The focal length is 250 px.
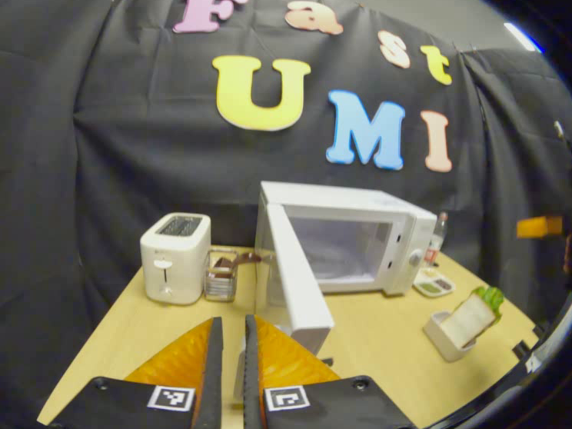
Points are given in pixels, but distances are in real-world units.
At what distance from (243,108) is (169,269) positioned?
63.8cm

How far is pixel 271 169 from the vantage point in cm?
84.1

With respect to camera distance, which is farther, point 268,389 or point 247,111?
point 247,111

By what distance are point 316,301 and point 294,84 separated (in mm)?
871

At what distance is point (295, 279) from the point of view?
217mm

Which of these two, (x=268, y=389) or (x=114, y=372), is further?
(x=114, y=372)

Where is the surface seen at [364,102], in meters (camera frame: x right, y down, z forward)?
(0.346, -0.508, 0.879)

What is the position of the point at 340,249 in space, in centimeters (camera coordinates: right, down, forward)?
(18.1, 12.6, 77.7)

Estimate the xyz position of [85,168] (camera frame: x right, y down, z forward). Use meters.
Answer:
(-0.664, -0.183, 0.613)

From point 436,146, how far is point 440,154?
5.0 centimetres

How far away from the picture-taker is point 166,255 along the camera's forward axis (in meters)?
0.458

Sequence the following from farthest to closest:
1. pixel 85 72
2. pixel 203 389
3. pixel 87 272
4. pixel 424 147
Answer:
pixel 424 147 → pixel 87 272 → pixel 85 72 → pixel 203 389

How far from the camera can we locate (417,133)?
37.12 inches

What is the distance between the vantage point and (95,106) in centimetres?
57.2

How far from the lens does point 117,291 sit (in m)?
0.768

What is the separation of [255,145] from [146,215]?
477mm

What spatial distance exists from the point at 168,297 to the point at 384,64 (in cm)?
124.6

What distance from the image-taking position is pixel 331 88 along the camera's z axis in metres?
0.838

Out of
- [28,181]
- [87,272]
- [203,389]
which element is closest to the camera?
[203,389]

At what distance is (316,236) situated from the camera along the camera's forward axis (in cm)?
76.0

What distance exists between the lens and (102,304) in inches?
29.44

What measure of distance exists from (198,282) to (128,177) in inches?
19.41

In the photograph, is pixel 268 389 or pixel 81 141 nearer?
pixel 268 389
